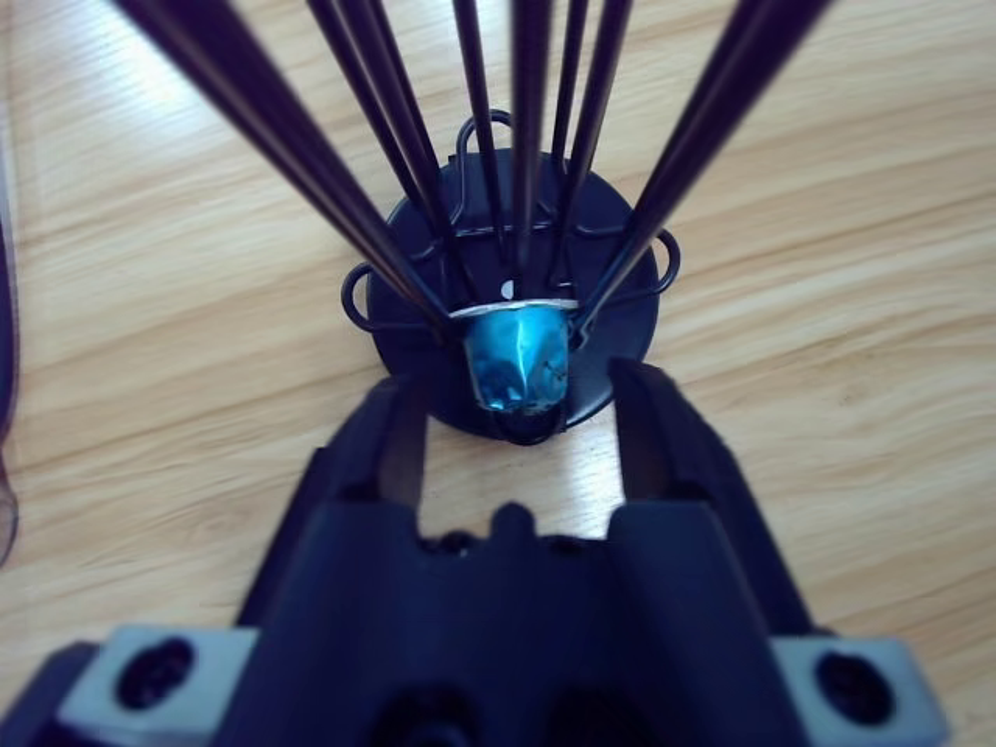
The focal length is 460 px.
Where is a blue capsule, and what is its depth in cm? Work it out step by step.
Location: (514, 363)
Edges: (513, 302), (513, 413)
Span in pixels = 413 - 302 = 111 px
Real span ≈ 3.3 cm
Distance from the camera = focal length × real span / span in pixels = 460 × 3.3 / 111 = 13.7 cm
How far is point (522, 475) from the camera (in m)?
0.178
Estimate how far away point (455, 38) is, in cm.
18.5
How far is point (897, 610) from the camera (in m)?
0.173
